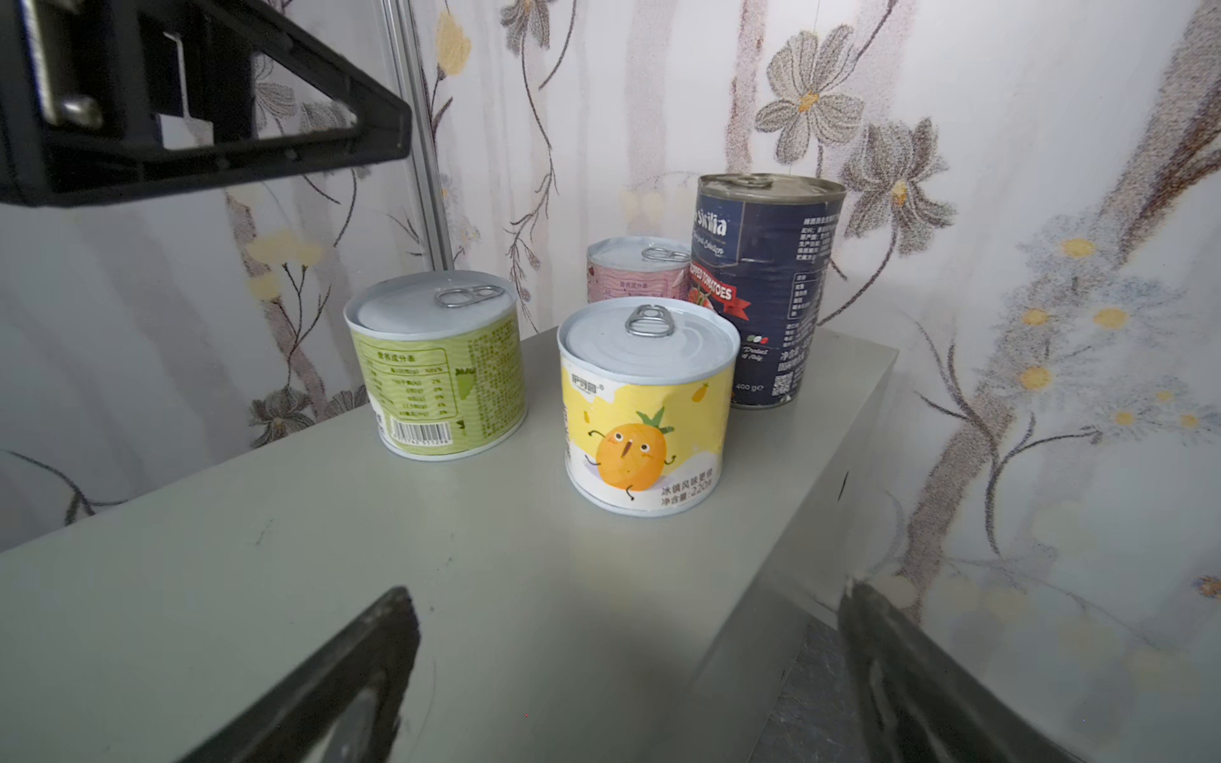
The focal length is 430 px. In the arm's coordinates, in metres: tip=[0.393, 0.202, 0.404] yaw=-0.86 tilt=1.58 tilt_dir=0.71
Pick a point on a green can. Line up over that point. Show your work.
Green can: at (434, 324)
Spot straight below the gripper: (619, 732)
Offset right in the picture ≈ -0.081 m
Offset up in the picture ≈ 0.113 m
Picture right, in the arm's axes = (cos(yaw), sin(yaw)) = (cos(-0.86), sin(-0.86)) = (0.652, -0.758)
Picture up, in the arm's axes = (-sin(yaw), cos(yaw)) = (0.758, 0.652)
Move = offset right × picture right + offset up × picture up = -0.081 × (0.652, -0.758) + 0.113 × (0.758, 0.652) = (0.033, 0.135) m
Target = tip + move = (0.393, 0.202) + (0.033, 0.135) = (0.426, 0.337) m
Length of the move = √(0.033² + 0.135²) = 0.139 m
Lined up before moving (within 0.02 m)? 0.139 ≥ 0.02, so no
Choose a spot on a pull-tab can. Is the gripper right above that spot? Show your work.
Pull-tab can: at (646, 351)
Spot straight below the gripper: (619, 732)
Offset right in the picture ≈ 0.010 m
Offset up in the picture ≈ 0.094 m
Picture right, in the arm's axes = (cos(yaw), sin(yaw)) = (cos(-0.86), sin(-0.86)) = (0.652, -0.758)
Picture up, in the arm's axes = (-sin(yaw), cos(yaw)) = (0.758, 0.652)
Move = offset right × picture right + offset up × picture up = 0.010 × (0.652, -0.758) + 0.094 × (0.758, 0.652) = (0.078, 0.054) m
Target = tip + move = (0.393, 0.202) + (0.078, 0.054) = (0.471, 0.256) m
Length of the move = √(0.078² + 0.054²) = 0.095 m
Lined up (within 0.02 m)? 0.095 ≥ 0.02, so no
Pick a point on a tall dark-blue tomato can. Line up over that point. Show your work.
Tall dark-blue tomato can: at (765, 218)
Spot straight below the gripper: (619, 732)
Offset right in the picture ≈ 0.065 m
Offset up in the picture ≈ 0.141 m
Picture right, in the arm's axes = (cos(yaw), sin(yaw)) = (cos(-0.86), sin(-0.86)) = (0.652, -0.758)
Picture up, in the arm's axes = (-sin(yaw), cos(yaw)) = (0.758, 0.652)
Move = offset right × picture right + offset up × picture up = 0.065 × (0.652, -0.758) + 0.141 × (0.758, 0.652) = (0.149, 0.043) m
Target = tip + move = (0.393, 0.202) + (0.149, 0.043) = (0.542, 0.245) m
Length of the move = √(0.149² + 0.043²) = 0.155 m
Lined up before moving (within 0.02 m)? 0.155 ≥ 0.02, so no
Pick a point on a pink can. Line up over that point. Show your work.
Pink can: at (638, 266)
Spot straight below the gripper: (619, 732)
Offset right in the picture ≈ 0.010 m
Offset up in the picture ≈ 0.200 m
Picture right, in the arm's axes = (cos(yaw), sin(yaw)) = (cos(-0.86), sin(-0.86)) = (0.652, -0.758)
Picture up, in the arm's axes = (-sin(yaw), cos(yaw)) = (0.758, 0.652)
Move = offset right × picture right + offset up × picture up = 0.010 × (0.652, -0.758) + 0.200 × (0.758, 0.652) = (0.158, 0.123) m
Target = tip + move = (0.393, 0.202) + (0.158, 0.123) = (0.551, 0.325) m
Length of the move = √(0.158² + 0.123²) = 0.200 m
Lined up before moving (within 0.02 m)? 0.200 ≥ 0.02, so no
